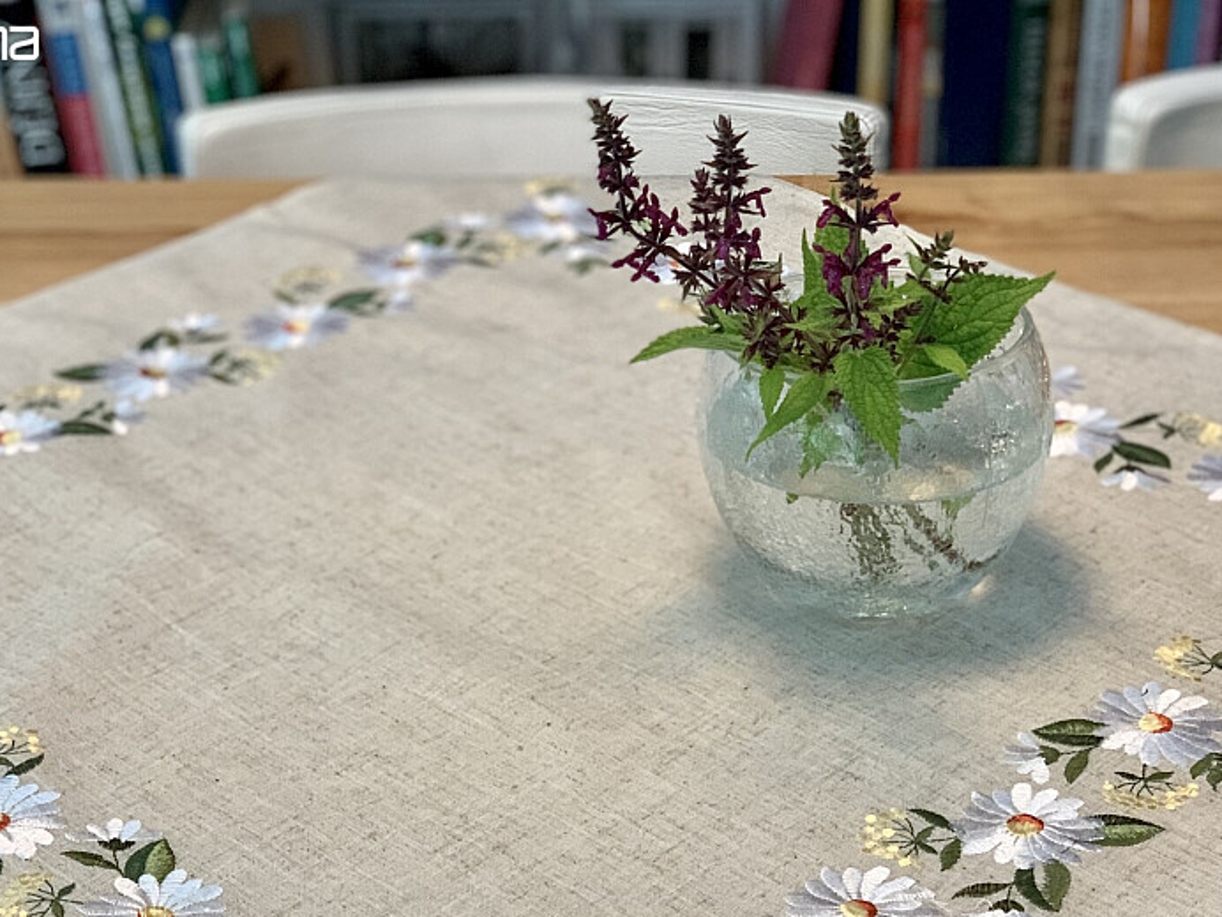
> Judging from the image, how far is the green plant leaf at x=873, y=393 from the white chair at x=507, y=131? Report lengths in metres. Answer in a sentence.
The Euclidean distance from the green plant leaf at x=873, y=393 to the white chair at x=507, y=131 measures 0.99 meters.
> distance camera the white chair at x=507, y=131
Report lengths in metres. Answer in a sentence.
The estimated depth of the white chair at x=507, y=131 from the camera is 2.09 meters.
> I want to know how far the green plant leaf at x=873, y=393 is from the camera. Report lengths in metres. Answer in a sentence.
Measured from the camera, the green plant leaf at x=873, y=393 is 1.16 meters away.
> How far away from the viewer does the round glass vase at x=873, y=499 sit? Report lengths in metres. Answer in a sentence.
The depth of the round glass vase at x=873, y=499 is 1.22 meters.
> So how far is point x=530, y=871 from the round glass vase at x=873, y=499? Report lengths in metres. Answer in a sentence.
The distance of point x=530, y=871 from the round glass vase at x=873, y=499 is about 0.23 meters.
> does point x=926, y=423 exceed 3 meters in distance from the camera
nope
